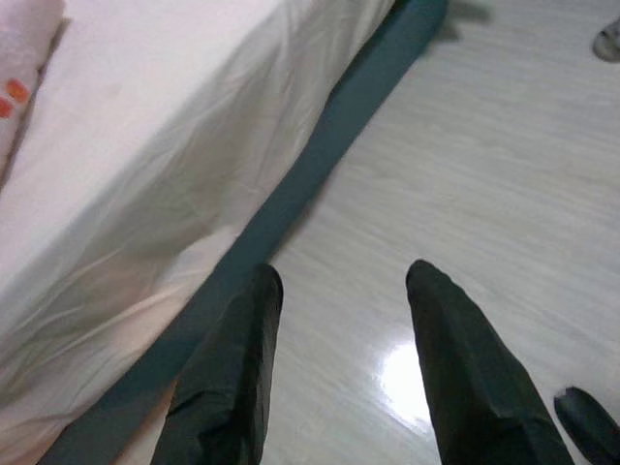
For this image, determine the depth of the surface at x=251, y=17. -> around 604 mm
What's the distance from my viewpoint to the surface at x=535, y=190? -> around 853 mm
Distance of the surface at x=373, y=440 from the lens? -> around 686 mm
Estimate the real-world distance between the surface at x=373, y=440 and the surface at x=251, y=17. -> around 713 mm
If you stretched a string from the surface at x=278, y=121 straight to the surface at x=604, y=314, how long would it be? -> around 661 mm
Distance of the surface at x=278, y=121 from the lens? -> around 670 mm
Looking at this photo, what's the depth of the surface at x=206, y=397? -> around 62 mm
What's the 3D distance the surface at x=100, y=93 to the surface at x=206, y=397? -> around 642 mm
